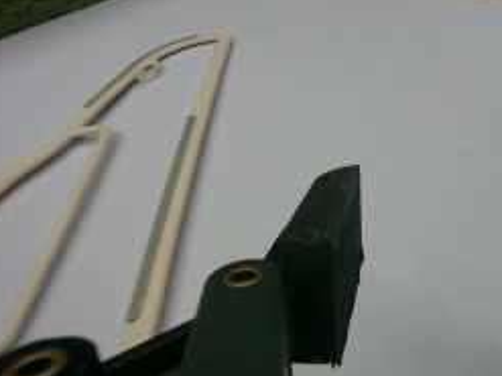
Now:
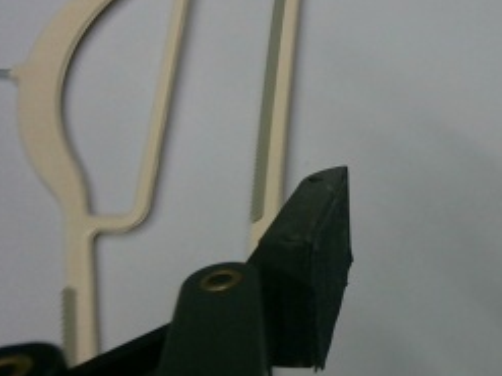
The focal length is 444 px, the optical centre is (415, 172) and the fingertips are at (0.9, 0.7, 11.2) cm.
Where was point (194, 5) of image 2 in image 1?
[106, 163]
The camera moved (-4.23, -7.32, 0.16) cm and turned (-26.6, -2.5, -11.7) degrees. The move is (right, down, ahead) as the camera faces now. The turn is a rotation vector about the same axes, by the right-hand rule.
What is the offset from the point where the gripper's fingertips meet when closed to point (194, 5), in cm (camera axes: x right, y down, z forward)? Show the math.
Match in image 1: (106, 163)
Lens distortion: small
Corrected for the turn = (106, 163) rotated by (26.6, 2.5, 11.7) degrees = (118, -131)
Parallax in y = -131 - 5 = -136 px
Pixels from centre = -131 - 172 = -303 px
Depth = (focal length * move down - pixels from centre * move ahead) / parallax = (444 * (-7.32) - (-303) * 0.16) / (-136) = (-3250.08 - (-48.48)) / (-136) = -3201.6 / (-136) = 23.5 cm
Right of the camera: about -11.9 cm
Down from the camera: about -8.9 cm
Offset = (right, down, depth) - fingertips = (-11.9, -8.9, 23.5) - (0.9, 0.7, 11.2) = (-12.8, -9.6, 12.3) cm
Between the fingers? no
